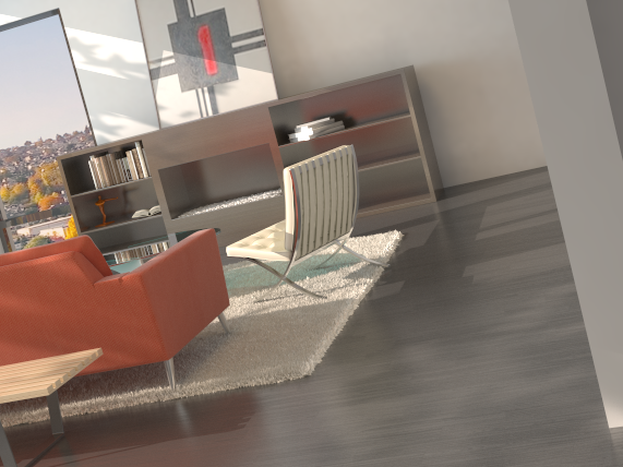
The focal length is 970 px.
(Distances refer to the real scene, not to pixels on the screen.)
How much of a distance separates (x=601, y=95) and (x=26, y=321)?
2.96m

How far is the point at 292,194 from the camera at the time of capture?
5580 millimetres

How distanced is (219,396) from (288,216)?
146 centimetres

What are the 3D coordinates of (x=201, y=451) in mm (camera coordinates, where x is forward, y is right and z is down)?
(3857, -433, 850)

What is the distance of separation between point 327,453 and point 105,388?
1815 mm

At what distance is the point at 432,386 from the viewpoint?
3903 millimetres

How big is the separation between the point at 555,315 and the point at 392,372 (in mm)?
805

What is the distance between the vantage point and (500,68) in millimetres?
8527

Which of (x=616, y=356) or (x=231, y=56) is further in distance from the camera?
(x=231, y=56)

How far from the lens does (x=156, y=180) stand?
883 centimetres

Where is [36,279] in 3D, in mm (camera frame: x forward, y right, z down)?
(4549, -1292, 217)

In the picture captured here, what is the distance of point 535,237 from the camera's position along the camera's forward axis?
19.7ft

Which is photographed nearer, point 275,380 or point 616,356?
point 616,356

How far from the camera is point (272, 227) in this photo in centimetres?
632

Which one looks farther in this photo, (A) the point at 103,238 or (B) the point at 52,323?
(A) the point at 103,238

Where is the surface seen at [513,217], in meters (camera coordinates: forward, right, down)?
(6.76, 1.40, -0.11)

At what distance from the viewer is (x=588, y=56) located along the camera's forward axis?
289 centimetres

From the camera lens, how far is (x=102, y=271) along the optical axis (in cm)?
464

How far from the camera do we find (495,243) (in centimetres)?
610

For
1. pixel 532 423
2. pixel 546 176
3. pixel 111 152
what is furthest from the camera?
pixel 111 152

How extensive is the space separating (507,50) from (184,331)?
484 cm

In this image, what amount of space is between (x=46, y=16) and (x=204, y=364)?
5807mm

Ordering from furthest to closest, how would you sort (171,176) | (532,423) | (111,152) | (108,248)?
(111,152), (171,176), (108,248), (532,423)
